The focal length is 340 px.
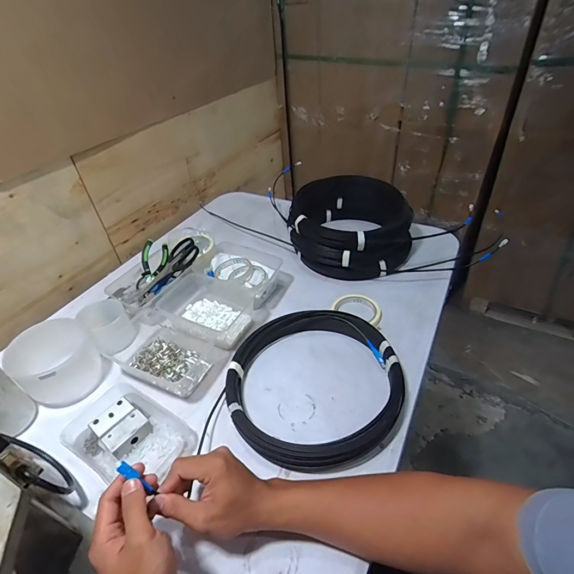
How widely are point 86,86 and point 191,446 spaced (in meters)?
0.852

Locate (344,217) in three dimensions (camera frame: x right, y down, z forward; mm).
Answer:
(158, -193, 944)

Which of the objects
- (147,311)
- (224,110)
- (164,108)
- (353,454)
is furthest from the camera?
(224,110)

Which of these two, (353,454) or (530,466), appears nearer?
(353,454)

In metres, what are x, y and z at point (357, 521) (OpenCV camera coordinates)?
(0.077, 0.254, 0.372)

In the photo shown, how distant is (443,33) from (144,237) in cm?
112.4

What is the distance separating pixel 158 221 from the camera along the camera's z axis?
1.108 meters

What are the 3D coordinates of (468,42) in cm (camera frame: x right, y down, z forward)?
(54.9, -73.8, 103.7)

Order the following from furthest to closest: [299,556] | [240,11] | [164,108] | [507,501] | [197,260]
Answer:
1. [240,11]
2. [164,108]
3. [197,260]
4. [299,556]
5. [507,501]

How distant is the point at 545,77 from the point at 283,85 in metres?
0.914

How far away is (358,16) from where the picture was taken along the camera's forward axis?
1.126 m

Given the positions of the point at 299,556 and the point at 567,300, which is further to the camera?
the point at 567,300

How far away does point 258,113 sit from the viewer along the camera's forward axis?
4.381 ft

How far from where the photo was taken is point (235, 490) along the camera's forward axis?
38.3cm

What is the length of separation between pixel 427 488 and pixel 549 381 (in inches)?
49.57

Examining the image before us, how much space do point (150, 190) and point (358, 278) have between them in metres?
0.705

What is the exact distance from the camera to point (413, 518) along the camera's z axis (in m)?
0.360

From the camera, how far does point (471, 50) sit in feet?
3.470

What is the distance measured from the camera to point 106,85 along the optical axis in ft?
2.831

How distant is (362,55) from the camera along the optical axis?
3.975ft

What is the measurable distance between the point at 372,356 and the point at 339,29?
3.851ft

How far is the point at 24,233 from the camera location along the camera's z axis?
2.553 feet
